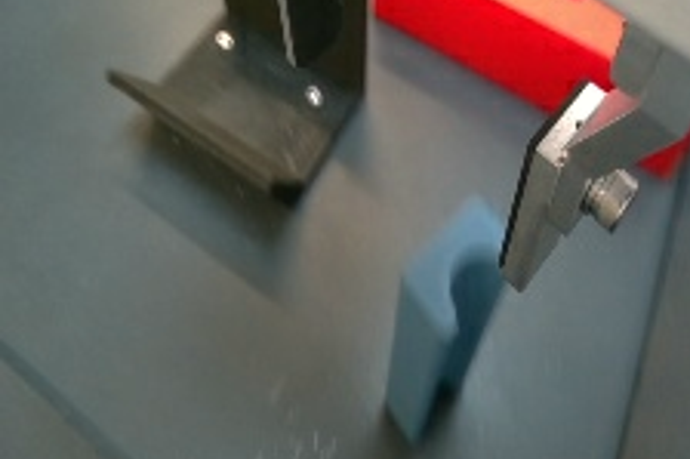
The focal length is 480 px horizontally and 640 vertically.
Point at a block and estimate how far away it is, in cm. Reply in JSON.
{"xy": [426, 349], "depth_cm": 17.2}
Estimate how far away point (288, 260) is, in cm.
27.8
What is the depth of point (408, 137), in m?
0.322
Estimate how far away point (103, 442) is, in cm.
23.0
